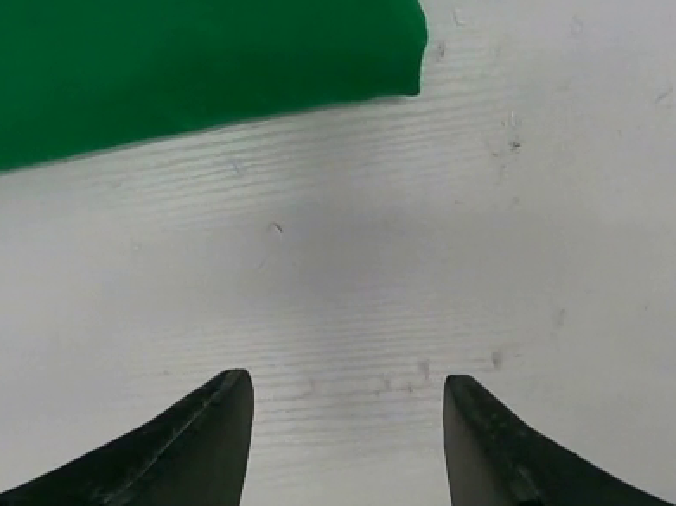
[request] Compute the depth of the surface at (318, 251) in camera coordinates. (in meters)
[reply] 0.265
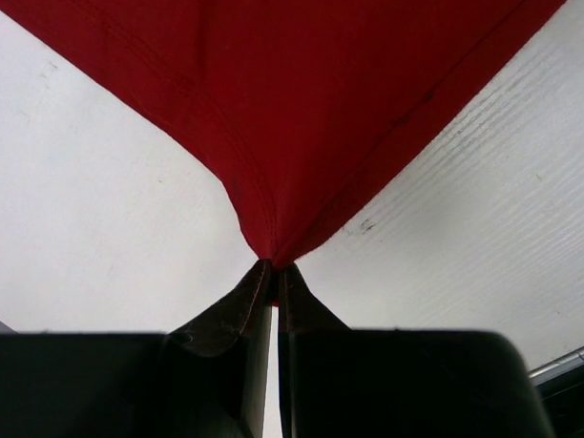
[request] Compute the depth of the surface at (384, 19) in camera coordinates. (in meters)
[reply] 0.147
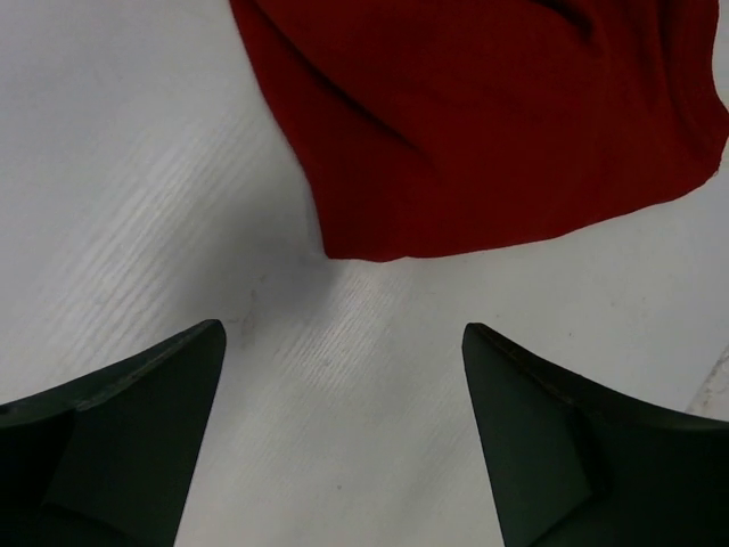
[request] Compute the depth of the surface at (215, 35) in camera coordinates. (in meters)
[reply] 0.193
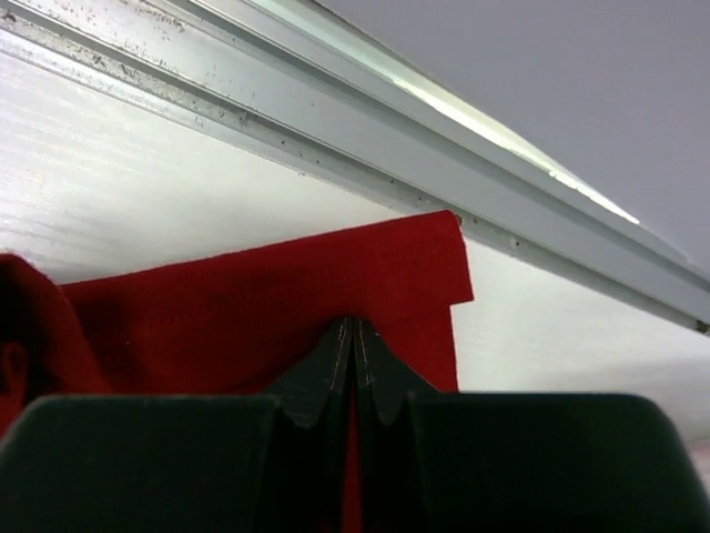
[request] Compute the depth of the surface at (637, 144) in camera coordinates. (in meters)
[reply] 0.190
